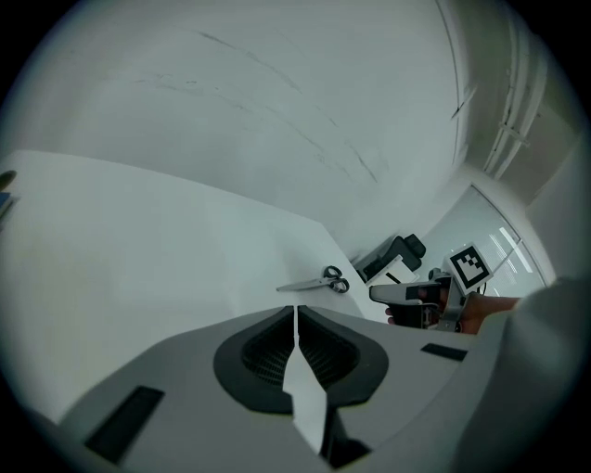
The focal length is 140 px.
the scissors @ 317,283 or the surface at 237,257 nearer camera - the surface at 237,257
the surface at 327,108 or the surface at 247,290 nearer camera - the surface at 247,290
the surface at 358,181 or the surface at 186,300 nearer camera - the surface at 186,300
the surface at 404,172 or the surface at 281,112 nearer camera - the surface at 281,112
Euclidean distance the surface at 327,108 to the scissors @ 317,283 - 22 inches
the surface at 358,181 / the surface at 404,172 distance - 19 inches
